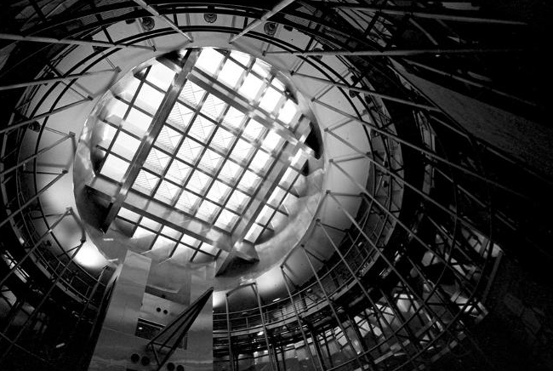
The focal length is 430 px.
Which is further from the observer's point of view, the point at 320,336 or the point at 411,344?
the point at 320,336

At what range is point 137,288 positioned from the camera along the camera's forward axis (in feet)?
75.1

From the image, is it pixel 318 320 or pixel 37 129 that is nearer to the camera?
pixel 37 129

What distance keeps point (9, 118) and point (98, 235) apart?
10311mm

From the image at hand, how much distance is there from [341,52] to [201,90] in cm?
1345

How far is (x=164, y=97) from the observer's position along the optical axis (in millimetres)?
22773

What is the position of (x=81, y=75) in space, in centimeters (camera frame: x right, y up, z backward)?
(-681, 384, -1483)

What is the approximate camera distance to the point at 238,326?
2756 centimetres

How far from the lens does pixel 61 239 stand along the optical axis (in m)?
24.4

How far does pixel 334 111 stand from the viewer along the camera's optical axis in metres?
21.3

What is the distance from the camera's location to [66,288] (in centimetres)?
2319

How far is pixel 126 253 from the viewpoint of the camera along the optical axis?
26055mm

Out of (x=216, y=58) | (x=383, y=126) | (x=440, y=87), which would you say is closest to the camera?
(x=440, y=87)

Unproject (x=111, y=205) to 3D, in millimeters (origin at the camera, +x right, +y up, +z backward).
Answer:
(-9764, -1185, -25229)

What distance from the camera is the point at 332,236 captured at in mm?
26113

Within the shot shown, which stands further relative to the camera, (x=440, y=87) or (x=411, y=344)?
(x=411, y=344)

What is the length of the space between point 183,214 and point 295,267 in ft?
26.3

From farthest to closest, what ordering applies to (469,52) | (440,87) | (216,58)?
(216,58), (440,87), (469,52)

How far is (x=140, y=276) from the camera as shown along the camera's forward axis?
23.8 meters

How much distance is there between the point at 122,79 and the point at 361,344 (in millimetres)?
18429

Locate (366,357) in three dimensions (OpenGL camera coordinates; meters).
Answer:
(4.51, -8.65, -21.39)

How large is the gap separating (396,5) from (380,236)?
12.4 metres

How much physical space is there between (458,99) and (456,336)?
11.7 m
